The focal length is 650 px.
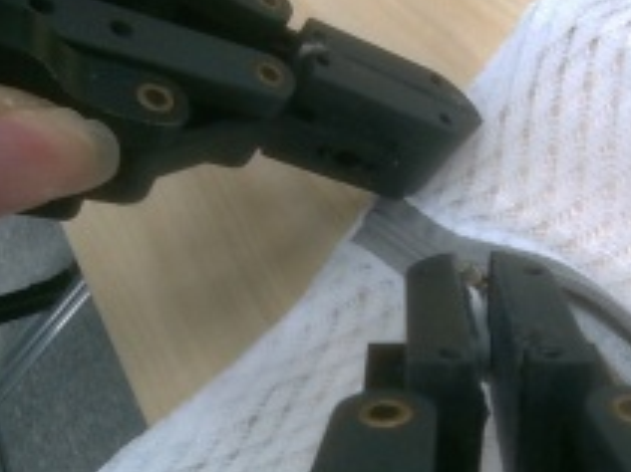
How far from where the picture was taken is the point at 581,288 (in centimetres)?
11.5

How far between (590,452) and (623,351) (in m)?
0.05

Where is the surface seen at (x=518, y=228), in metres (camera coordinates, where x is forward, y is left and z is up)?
(0.127, -0.041, 0.002)

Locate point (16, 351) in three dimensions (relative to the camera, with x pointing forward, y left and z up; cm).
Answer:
(139.6, 59.1, -23.3)

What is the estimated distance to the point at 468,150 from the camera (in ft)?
0.45

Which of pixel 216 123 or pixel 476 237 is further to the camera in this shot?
pixel 476 237

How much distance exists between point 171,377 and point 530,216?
0.334 ft

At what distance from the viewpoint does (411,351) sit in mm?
75

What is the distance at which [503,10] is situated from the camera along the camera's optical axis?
0.496ft

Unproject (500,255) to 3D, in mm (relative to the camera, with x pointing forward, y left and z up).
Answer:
(94, -28, -3)

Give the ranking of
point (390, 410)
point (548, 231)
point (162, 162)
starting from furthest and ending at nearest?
point (548, 231), point (162, 162), point (390, 410)

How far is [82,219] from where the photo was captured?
0.22 meters

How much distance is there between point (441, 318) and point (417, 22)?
108 mm

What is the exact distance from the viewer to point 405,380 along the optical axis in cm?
7.5

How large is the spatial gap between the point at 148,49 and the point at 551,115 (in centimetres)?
7.7

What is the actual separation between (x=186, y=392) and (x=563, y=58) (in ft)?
0.39

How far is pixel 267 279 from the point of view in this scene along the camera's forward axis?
0.542ft

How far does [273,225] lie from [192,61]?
0.234 ft

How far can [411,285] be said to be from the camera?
0.294 feet

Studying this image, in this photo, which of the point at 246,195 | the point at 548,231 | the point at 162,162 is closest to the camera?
the point at 162,162

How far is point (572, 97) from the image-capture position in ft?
0.42

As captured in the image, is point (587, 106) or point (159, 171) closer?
point (159, 171)
